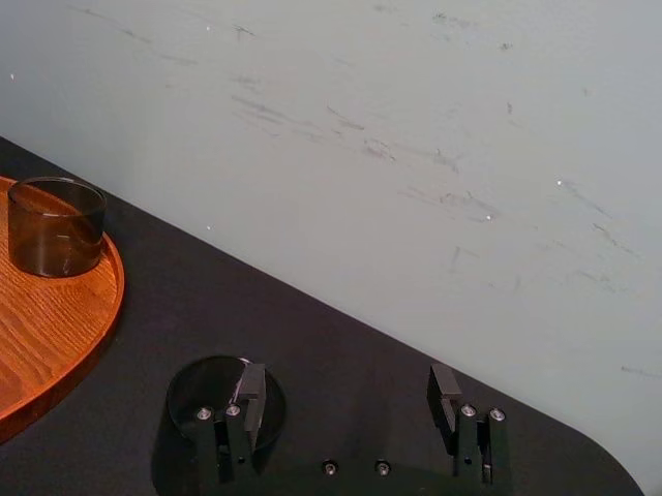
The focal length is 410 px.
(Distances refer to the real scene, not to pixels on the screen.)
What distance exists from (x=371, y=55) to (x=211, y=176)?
20.9cm

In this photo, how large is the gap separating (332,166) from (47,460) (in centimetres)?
31.1

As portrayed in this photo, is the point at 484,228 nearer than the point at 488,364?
Yes

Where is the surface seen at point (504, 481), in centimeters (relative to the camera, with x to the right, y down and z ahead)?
(5.7, 7.5, 13.3)

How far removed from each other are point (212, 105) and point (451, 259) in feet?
0.95

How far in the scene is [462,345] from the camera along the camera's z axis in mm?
420

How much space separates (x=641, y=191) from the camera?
0.33 meters

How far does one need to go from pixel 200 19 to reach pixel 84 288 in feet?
0.91

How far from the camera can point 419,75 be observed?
1.153 feet

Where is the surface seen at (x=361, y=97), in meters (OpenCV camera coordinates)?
(0.026, -0.144, 0.372)

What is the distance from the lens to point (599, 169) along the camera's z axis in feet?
1.09

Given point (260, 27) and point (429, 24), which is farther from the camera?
point (260, 27)

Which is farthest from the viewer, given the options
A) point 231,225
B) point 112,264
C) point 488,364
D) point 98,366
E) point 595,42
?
point 231,225

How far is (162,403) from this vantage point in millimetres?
270

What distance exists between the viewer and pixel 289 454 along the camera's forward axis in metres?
0.27

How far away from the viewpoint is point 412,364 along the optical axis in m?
0.40

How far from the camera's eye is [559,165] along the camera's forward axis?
340mm

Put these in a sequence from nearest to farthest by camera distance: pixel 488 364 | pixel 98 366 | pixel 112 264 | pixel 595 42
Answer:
1. pixel 98 366
2. pixel 595 42
3. pixel 112 264
4. pixel 488 364

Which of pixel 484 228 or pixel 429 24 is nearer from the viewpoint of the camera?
pixel 429 24

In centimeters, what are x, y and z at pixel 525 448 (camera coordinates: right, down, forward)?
(17.0, 17.1, 35.5)

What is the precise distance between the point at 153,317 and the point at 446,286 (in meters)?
0.27

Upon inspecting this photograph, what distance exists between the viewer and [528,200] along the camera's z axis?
357mm

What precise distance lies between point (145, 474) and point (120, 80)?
40.2cm
